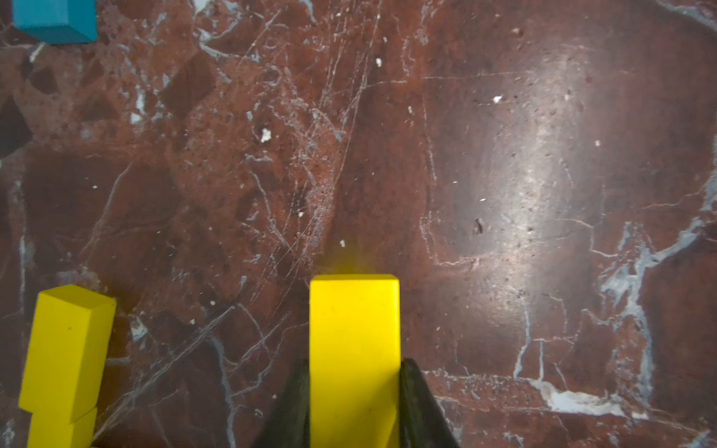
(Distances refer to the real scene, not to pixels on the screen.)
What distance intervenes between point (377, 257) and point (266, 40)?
0.383ft

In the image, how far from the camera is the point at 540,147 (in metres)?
0.125

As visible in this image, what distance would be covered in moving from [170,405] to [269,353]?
65 mm

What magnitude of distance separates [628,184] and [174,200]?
22.3 cm

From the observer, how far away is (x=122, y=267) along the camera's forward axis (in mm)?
147

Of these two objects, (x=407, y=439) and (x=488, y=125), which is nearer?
(x=407, y=439)

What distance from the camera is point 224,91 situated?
137 millimetres

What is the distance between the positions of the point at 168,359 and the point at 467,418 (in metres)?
0.162

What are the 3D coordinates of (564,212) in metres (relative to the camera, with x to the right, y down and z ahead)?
(0.097, -0.005, 0.126)

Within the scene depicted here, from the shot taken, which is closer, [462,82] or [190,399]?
[462,82]

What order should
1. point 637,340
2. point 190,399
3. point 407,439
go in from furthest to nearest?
point 190,399 > point 637,340 > point 407,439

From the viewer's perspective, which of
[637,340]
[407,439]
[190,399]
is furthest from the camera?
[190,399]

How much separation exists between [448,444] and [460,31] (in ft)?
0.493

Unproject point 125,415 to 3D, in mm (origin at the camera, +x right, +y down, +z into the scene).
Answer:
(-132, 102, 151)

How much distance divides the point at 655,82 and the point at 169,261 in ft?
0.819

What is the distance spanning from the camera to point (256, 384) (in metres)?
0.143

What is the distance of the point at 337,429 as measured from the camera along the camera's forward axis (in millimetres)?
85

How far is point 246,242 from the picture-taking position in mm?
140

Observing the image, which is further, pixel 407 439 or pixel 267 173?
pixel 267 173

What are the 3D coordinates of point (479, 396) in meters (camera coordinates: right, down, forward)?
(0.060, 0.080, 0.133)

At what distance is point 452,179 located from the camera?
12.9 centimetres

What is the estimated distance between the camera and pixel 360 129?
0.132 m

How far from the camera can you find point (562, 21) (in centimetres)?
12.2
